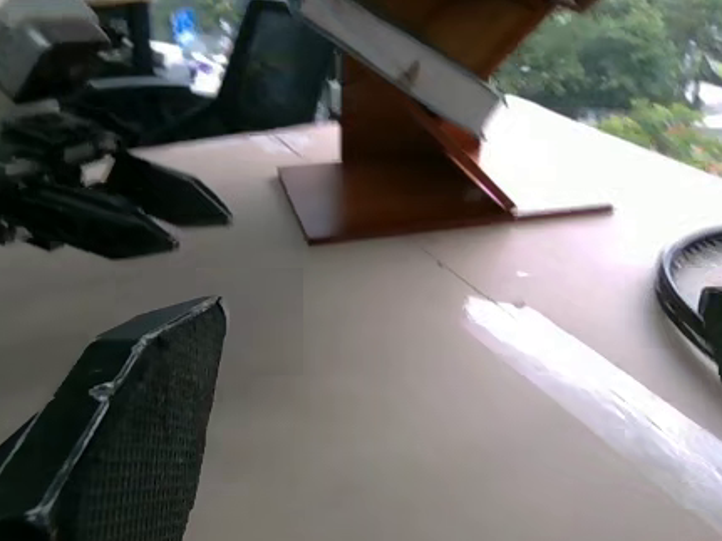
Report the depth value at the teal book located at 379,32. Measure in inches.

Around 18.3 in.

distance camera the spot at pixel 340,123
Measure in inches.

About 26.5 in.

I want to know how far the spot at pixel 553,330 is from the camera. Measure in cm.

Depth: 43.0 cm.

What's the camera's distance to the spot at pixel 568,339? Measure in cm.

Its depth is about 42.0 cm.

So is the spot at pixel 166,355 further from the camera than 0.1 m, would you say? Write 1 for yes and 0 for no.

0

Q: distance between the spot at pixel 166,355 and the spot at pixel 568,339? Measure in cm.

Just about 37.3 cm.

